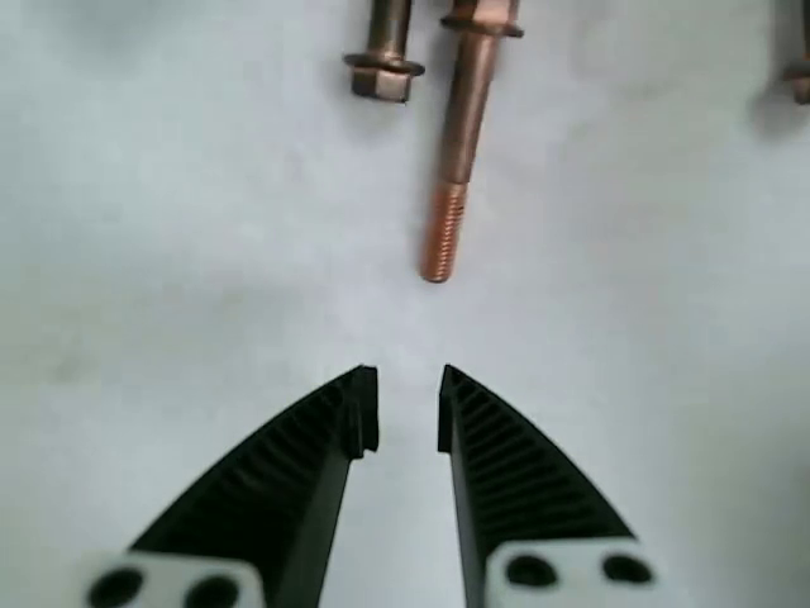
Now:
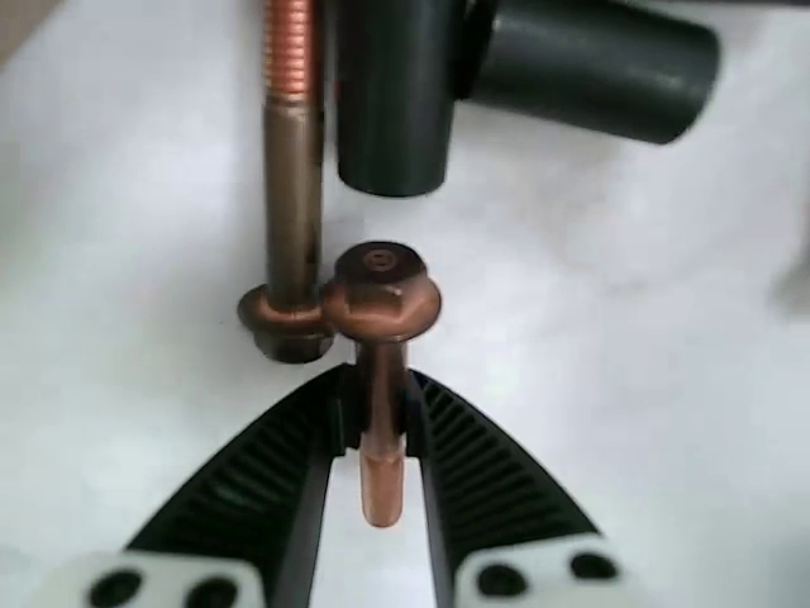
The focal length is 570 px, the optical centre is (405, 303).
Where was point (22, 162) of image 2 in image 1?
out of view
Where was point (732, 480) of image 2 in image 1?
[733, 345]
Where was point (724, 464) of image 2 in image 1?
[725, 324]
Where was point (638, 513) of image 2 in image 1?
[646, 378]
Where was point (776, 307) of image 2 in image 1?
[761, 147]
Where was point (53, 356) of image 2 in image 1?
[158, 144]
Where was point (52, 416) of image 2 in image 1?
[143, 207]
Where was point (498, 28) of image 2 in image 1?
out of view
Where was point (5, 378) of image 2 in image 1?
[114, 163]
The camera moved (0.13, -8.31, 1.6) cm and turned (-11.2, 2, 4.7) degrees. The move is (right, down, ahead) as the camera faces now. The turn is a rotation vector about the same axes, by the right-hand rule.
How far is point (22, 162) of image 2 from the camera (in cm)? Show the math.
Same point in image 1: out of view, so can't triangulate
Depth ~ 11.1 cm
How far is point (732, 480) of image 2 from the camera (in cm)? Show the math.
Same point in image 1: (733, 345)
Lens distortion: small
With the camera's turn undone = (733, 345) rotated by (11.2, -2, -4.7) degrees = (708, 207)
Disparity in y = 207 - 480 = -273 px
Pixels from centre = 207 - 303 = -96 px
Depth = (focal length * move down - pixels from centre * move ahead) / disparity = (570 * (-8.31) - (-96) * 1.6) / (-273) = (-4736.7 - (-153.6)) / (-273) = -4583.1 / (-273) = 16.8 cm
